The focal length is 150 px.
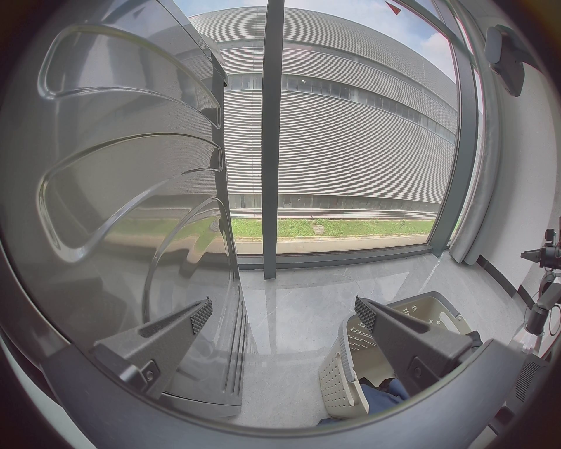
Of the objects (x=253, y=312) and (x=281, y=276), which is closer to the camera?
(x=253, y=312)

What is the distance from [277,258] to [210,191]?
740mm

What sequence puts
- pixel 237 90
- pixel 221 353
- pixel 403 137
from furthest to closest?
pixel 403 137, pixel 237 90, pixel 221 353

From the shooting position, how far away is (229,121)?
579mm

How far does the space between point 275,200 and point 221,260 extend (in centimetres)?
40.1

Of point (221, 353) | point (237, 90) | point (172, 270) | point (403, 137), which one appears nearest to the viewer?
point (172, 270)

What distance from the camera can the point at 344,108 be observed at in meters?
0.60

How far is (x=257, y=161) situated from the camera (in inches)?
26.46

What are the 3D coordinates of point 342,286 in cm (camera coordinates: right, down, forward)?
(34.6, 34.9, 78.1)

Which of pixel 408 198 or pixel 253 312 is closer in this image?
pixel 253 312

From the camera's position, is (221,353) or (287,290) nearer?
(221,353)

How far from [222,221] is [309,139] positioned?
1.972 ft

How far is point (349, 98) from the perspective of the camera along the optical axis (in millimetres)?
573

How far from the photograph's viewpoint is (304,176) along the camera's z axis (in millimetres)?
752

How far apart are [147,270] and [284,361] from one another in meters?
0.60

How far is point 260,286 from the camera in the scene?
0.78 metres

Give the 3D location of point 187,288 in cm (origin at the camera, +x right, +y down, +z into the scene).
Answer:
(-10.9, 7.5, 15.5)

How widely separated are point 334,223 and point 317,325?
56.9 centimetres

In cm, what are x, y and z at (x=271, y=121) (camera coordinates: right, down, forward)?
(-3.2, -37.3, 48.9)

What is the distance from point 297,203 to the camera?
81.6 centimetres

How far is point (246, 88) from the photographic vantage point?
509 millimetres

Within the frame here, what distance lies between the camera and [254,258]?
0.92 meters

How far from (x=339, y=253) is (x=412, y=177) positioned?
0.72 meters
